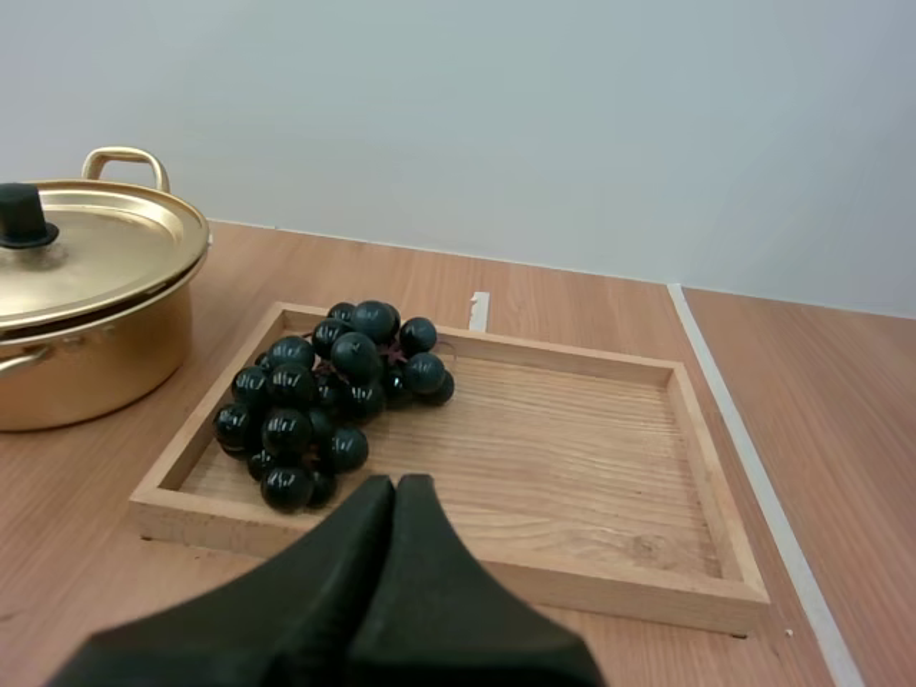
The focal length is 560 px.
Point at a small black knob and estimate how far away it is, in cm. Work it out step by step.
Position in the image: (23, 228)
Endpoints: (29, 185), (29, 248)
Span in pixels = 248 - 185 = 63 px
Real span: about 3.1 cm
Distance = focal length * real span / span in pixels = 560 * 3.1 / 63 = 27.6 cm
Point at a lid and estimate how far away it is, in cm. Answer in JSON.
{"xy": [90, 244], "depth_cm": 28.7}
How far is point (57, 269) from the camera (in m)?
0.26
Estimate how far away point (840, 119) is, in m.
0.40
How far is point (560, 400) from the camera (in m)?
0.33
